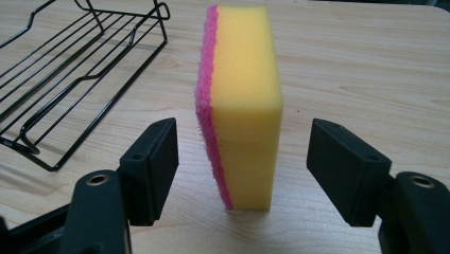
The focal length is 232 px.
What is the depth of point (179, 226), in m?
0.16
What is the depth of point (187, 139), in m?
0.20
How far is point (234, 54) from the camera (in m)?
0.09
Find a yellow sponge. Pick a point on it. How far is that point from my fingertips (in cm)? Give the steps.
Where the fingertips would meet: at (242, 140), depth ≈ 11.2 cm
Yellow sponge: at (246, 106), depth ≈ 7.5 cm
Forward = object depth − fingertip depth = 7.5 − 11.2 = -3.7 cm
Right of the fingertips ≈ -0.2 cm
Down from the fingertips ≈ -1.3 cm
Distance = √(forward² + right² + down²) = √((-3.7)² + (-0.2)² + (-1.3)²) = 3.9 cm
